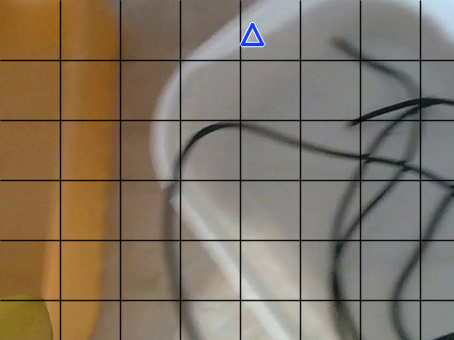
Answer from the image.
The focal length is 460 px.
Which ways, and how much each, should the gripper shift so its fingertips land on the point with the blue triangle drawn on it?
0.012 m left, 0.019 m up and 0.175 m forward
